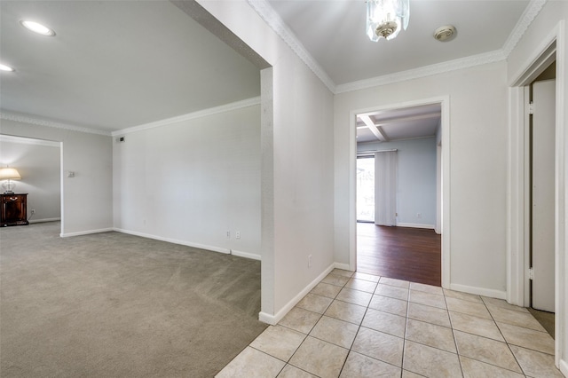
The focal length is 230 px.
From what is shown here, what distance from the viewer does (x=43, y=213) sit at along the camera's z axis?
7.56 m

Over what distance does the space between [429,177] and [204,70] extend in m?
6.40

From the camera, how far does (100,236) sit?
5.26 m

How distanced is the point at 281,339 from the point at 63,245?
5.16 metres

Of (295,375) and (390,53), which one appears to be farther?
(390,53)

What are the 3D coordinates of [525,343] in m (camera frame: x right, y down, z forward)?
(1.75, 1.12, 1.63)

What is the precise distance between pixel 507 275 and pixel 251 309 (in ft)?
8.37

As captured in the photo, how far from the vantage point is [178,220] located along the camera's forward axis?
15.0 ft

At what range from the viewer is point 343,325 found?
1876 millimetres

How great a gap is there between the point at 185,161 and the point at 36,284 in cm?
264

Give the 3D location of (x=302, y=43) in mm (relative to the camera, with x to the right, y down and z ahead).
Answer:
(178, -1431, 2207)

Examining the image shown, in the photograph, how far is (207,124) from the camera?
13.7 feet

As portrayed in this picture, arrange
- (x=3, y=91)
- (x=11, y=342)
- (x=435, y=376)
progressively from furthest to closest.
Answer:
(x=3, y=91), (x=11, y=342), (x=435, y=376)

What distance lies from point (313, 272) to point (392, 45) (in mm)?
2534

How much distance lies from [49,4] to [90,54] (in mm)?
692

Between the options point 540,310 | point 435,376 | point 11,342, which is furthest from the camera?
point 540,310

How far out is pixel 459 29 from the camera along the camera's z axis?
200cm

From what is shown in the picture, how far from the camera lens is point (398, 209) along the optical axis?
22.5ft

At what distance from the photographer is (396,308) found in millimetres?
2139

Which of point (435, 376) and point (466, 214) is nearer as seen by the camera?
point (435, 376)

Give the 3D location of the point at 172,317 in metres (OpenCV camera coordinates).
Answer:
(-1.00, 1.15, 2.02)

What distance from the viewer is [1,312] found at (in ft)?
6.85

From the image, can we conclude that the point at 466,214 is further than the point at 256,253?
No
